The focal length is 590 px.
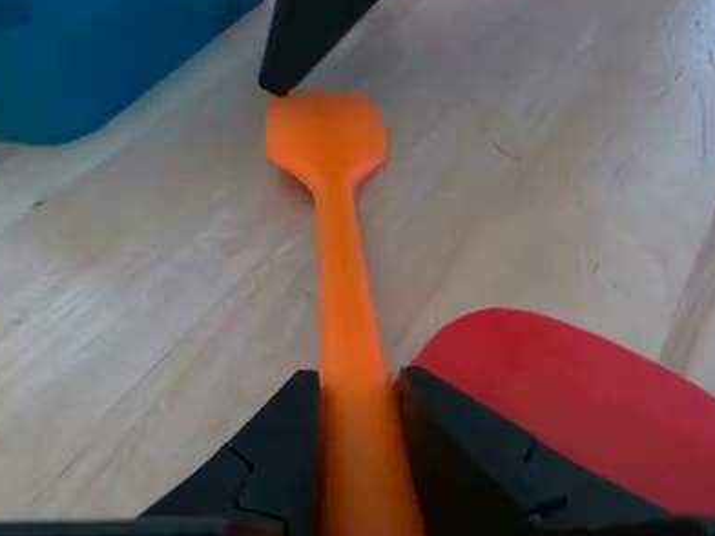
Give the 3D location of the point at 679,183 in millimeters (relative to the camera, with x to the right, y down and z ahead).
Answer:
(78, -21, 152)

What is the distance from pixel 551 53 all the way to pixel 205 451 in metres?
0.174

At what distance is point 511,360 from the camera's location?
0.115 metres

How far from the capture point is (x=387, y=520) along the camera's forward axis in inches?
3.27

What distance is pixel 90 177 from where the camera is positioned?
19.8 centimetres

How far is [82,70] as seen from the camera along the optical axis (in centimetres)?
21.5

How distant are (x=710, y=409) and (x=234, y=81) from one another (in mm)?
202

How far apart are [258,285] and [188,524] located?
0.372 ft

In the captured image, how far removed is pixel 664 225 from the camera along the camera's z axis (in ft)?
0.466

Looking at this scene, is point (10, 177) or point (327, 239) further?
point (10, 177)

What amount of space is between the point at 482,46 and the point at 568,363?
14.8cm

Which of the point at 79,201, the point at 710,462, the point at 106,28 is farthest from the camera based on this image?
the point at 106,28

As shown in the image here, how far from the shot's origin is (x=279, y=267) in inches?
5.93

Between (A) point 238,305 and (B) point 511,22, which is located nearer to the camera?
(A) point 238,305

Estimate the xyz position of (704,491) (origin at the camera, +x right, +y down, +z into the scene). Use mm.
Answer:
(53, 34, 93)

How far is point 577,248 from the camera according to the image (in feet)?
0.460

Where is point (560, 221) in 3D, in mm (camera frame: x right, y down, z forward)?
(48, -11, 148)

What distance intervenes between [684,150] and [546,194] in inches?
1.51

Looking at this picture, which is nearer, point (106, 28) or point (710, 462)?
point (710, 462)

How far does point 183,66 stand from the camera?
26.1cm

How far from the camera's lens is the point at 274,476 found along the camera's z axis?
2.56 inches

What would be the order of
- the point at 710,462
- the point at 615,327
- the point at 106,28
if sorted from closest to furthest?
1. the point at 710,462
2. the point at 615,327
3. the point at 106,28

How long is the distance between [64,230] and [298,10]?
3.81 inches
